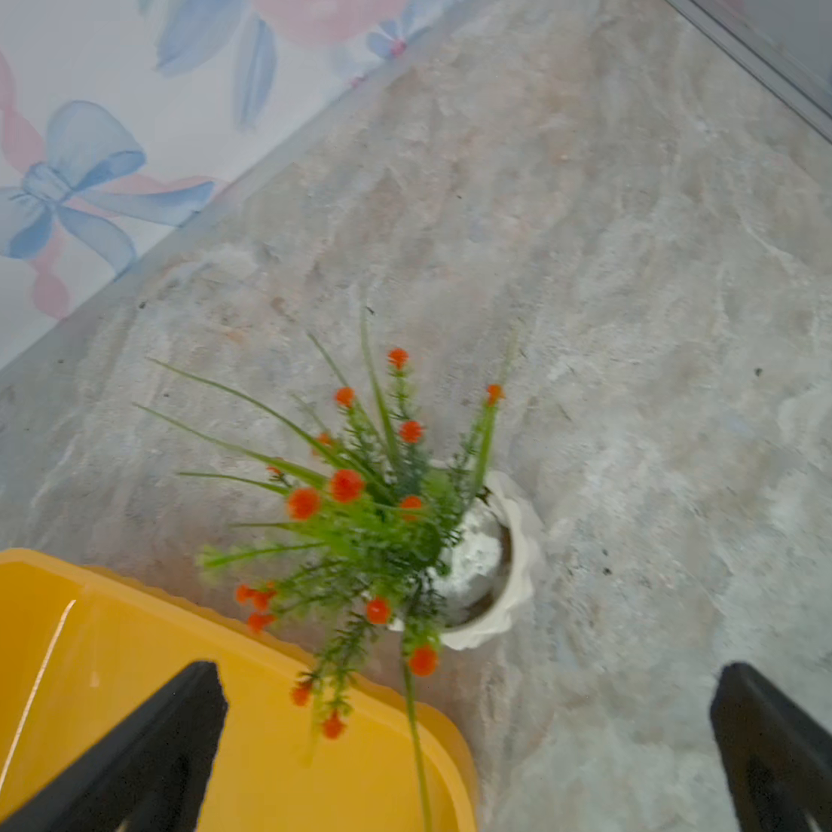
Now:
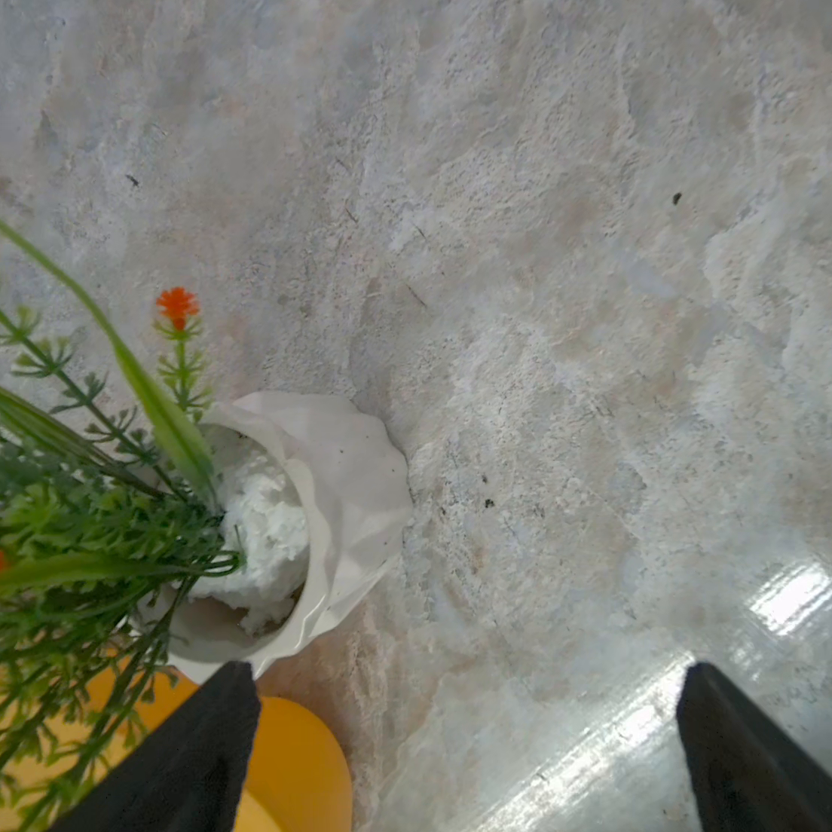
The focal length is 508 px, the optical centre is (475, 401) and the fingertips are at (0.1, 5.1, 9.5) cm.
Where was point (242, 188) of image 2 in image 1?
[446, 325]
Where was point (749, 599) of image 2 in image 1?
[815, 678]
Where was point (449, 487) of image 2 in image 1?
[576, 555]
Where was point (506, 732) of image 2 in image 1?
[608, 768]
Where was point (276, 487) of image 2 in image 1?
[475, 523]
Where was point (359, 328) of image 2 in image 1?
[519, 429]
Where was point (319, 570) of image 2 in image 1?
[518, 577]
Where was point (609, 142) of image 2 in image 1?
[710, 329]
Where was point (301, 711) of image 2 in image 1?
[440, 721]
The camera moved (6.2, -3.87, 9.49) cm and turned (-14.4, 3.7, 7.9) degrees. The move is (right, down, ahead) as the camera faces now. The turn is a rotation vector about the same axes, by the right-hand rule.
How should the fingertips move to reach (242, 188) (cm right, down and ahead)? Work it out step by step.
In image 1: (446, 325)
Lens distortion: small
With the camera's turn undone = (446, 325) rotated by (14.4, -3.7, -7.9) degrees = (389, 193)
Shift in x = 389 - 242 = 147 px
Pixels from centre = 389 - 475 = -86 px
Depth = (focal length * move right - pixels from centre * move ahead) / shift = (508 * 6.2 - (-86) * 9.49) / 147 = (3149.6 - (-816.14)) / 147 = 3965.74 / 147 = 27.0 cm
Right of the camera ≈ -12.4 cm
Down from the camera ≈ -10.6 cm
From the fingertips = (right, down, depth) - fingertips = (-12.4, -10.6, 27.0) - (0.1, 5.1, 9.5) = (-12.5, -15.7, 17.5) cm
Between the fingers? no
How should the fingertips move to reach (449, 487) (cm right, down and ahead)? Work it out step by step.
In image 1: (576, 555)
Lens distortion: small
With the camera's turn undone = (576, 555) rotated by (14.4, -3.7, -7.9) degrees = (550, 410)
Shift in x = 550 - 449 = 101 px
Pixels from centre = 550 - 475 = 75 px
Depth = (focal length * move right - pixels from centre * move ahead) / shift = (508 * 6.2 - 75 * 9.49) / 101 = (3149.6 - 711.75) / 101 = 2437.85 / 101 = 24.1 cm
Right of the camera ≈ -1.2 cm
Down from the camera ≈ 3.8 cm
From the fingertips = (right, down, depth) - fingertips = (-1.2, 3.8, 24.1) - (0.1, 5.1, 9.5) = (-1.3, -1.3, 14.6) cm
Between the fingers? no
